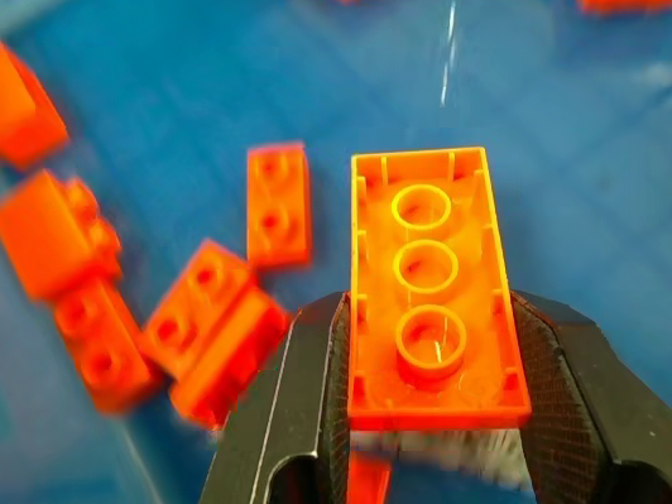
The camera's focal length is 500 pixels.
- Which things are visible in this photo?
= The photo shows several orange toy bricks, a blue surface and the two dark jaws of a gripper.
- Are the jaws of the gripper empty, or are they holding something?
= The jaws are holding something between them.
- How far away from the viewer does the spot at (330, 216) sit? Answer in cm.
= 14.2
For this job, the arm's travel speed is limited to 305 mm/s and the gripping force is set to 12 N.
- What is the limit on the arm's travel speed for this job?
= The arm's travel speed is limited to 305 mm/s.
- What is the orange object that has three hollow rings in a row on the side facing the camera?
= It is a plastic toy building brick, seen from its underside.
